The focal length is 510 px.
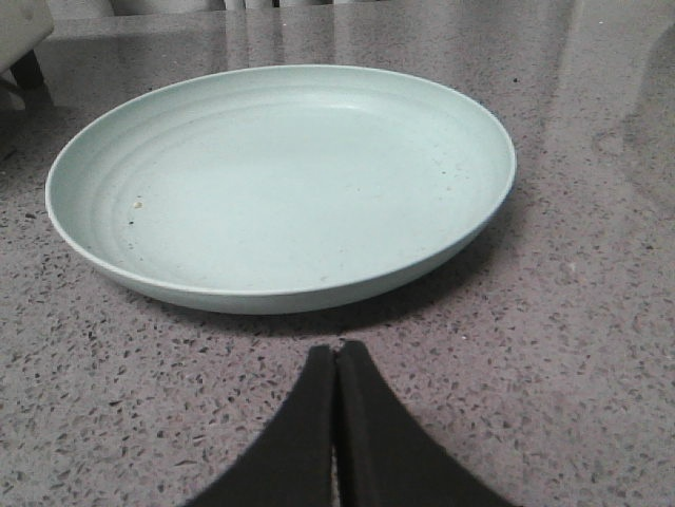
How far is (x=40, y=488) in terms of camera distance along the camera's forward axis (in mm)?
141

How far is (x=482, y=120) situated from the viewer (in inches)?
9.96

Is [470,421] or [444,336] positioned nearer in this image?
[470,421]

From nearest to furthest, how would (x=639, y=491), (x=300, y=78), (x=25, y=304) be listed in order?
(x=639, y=491) < (x=25, y=304) < (x=300, y=78)

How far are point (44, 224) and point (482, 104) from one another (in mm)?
258

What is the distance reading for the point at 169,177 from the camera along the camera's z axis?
0.264 meters

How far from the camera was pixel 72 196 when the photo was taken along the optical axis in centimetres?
22.7

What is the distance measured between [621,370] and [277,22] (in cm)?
44.6

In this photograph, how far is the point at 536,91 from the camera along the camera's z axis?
347mm

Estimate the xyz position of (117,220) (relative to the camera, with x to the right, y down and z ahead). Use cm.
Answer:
(-10.1, -1.0, 23.3)

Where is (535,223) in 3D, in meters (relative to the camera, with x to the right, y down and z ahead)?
(0.086, -0.008, 0.230)

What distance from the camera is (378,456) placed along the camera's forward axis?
7.1 cm

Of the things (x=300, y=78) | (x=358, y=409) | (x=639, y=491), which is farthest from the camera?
(x=300, y=78)

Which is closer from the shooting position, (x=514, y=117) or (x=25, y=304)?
(x=25, y=304)

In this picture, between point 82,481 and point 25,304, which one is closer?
point 82,481

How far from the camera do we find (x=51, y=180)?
0.219 meters

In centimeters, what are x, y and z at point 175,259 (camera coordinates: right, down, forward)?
(-6.9, 0.7, 21.3)

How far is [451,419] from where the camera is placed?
0.507 feet

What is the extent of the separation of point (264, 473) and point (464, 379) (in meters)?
0.110

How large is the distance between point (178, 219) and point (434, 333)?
4.99 inches

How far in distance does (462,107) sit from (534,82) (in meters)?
0.122

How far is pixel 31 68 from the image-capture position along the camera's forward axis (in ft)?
1.223

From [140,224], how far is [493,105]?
0.227m
